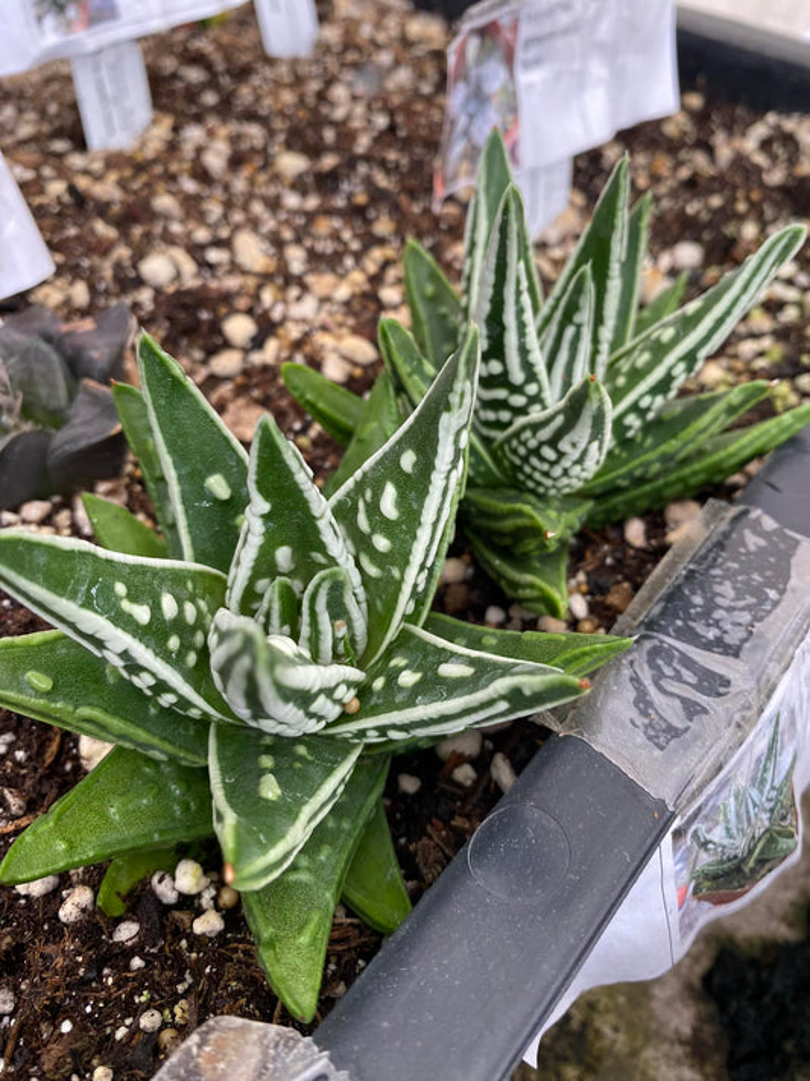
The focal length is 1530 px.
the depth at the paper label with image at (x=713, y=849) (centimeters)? Depth: 25.1 centimeters.
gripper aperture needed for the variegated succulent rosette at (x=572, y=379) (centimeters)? It measures about 9.0 centimeters.
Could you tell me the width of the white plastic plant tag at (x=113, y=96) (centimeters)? Around 1.7 centimeters, I'd say.
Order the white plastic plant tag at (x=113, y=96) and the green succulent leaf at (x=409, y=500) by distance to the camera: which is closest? I'd say the green succulent leaf.
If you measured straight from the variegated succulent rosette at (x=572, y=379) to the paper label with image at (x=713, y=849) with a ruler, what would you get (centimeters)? Looks like 8.3 centimeters.
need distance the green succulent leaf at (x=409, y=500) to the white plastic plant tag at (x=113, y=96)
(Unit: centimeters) Roughly 18.2 centimeters.
